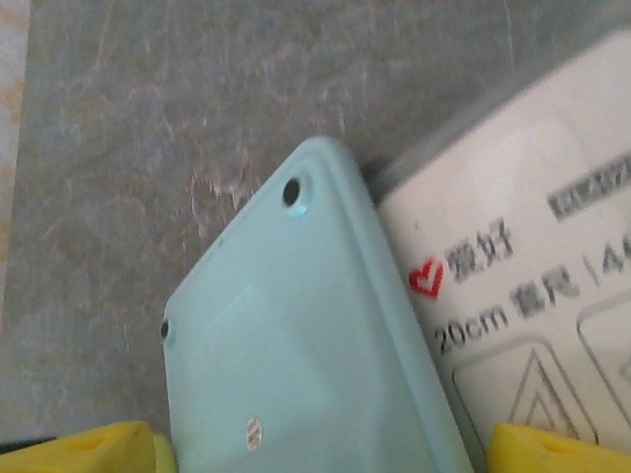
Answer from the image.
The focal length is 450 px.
Q1. How much approach distance remains between the fingertips and the white ruler pack at pixel (547, 255)?
A1. 1.5 cm

Q2. Say the move that gets the fingers lined up with the white ruler pack at pixel (547, 255).
A2. right 4.5 cm; up 3.6 cm

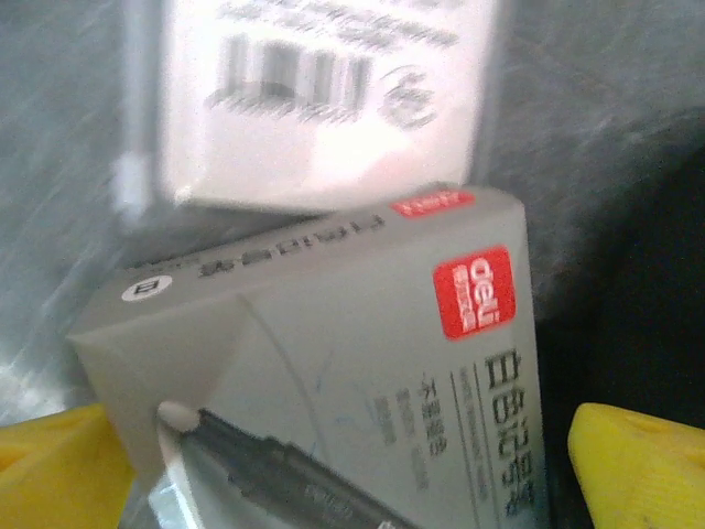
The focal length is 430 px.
Q3. How much approach distance remains between the fingertips and the white barcode-labelled packet at pixel (320, 99)?
A3. 3.6 cm

Q4. Say the move that gets the fingers lined up with the flat grey cardboard pen box at pixel (331, 364).
A4. left 0.5 cm; up 2.3 cm

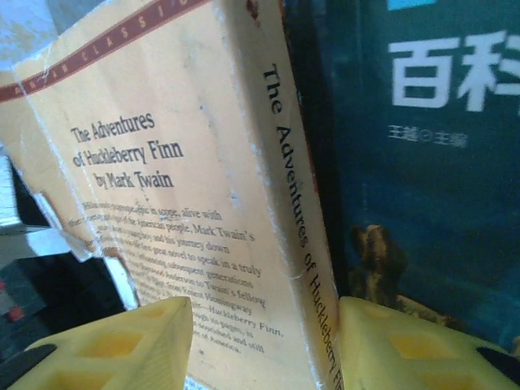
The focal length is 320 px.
Q5. How much approach distance remains between the fingertips and the tan paperback at pixel (187, 187)?
A5. 0.7 cm

Q6. Say the move that gets the fingers lined up with the dark-blue book at pixel (422, 162).
A6. right 3.1 cm; up 5.0 cm

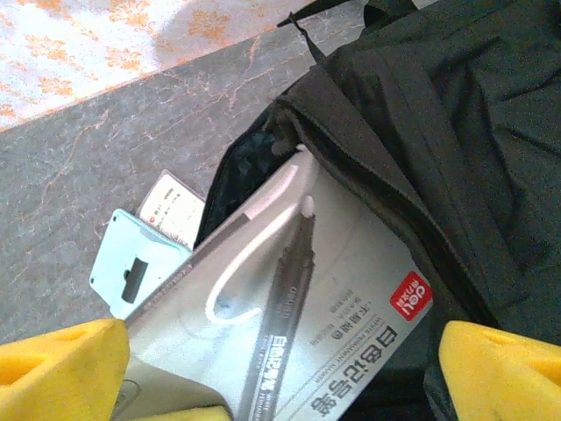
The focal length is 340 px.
Q7. How much approach distance remains between the fingertips and the white card at pixel (173, 210)?
A7. 33.0 cm

